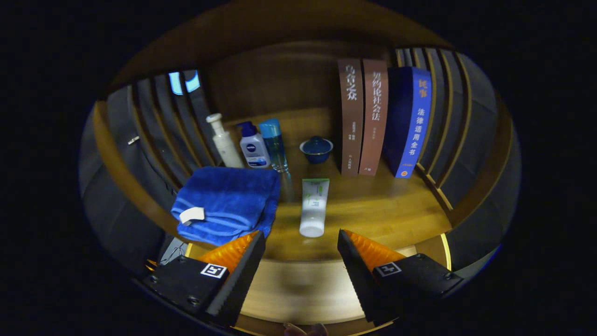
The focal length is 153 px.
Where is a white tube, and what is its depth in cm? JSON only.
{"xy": [314, 207], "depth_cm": 21.8}
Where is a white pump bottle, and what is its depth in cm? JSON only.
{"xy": [224, 142], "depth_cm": 29.6}
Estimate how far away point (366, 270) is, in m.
0.068
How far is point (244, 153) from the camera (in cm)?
34.1
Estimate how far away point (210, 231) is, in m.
0.181
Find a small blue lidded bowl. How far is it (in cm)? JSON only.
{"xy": [316, 149], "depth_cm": 32.6}
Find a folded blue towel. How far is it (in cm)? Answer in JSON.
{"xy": [228, 203], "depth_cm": 20.3}
